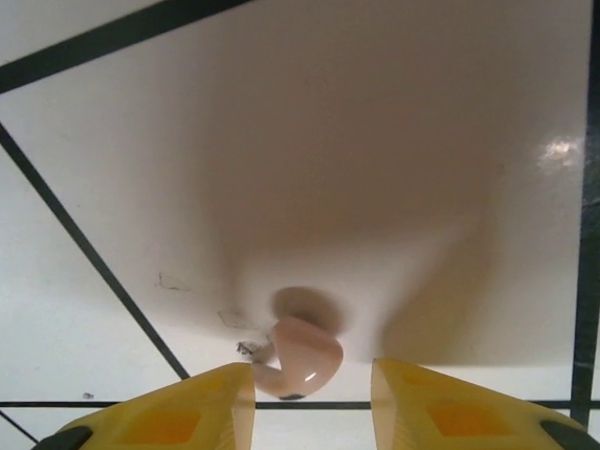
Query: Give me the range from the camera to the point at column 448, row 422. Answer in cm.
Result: 6.9 cm.
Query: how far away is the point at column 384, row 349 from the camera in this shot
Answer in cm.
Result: 9.5 cm.
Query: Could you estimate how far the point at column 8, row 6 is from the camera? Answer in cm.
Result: 6.4 cm.
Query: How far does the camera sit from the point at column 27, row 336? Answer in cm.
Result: 12.4 cm.
